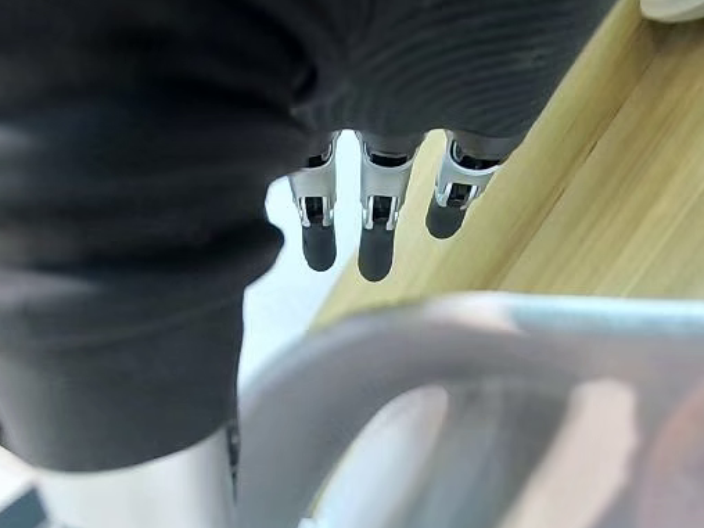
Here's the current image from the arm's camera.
Q1. Pick the farther one: the spot at (x=502, y=417) or the spot at (x=190, y=301).
A1. spot at (x=502, y=417)

Q2. Determine whether the spot at (x=207, y=319) is located at a distance greater than 10 centimeters from the camera.
A2. nope

Q3. How long would a straight line from the spot at (x=190, y=301) to the spot at (x=502, y=417) be? Report lengths in centimetres.
A3. 12.9

Q4. I want to know how far the spot at (x=495, y=114) is from the camera. Report lengths in centimetres.
A4. 8.1

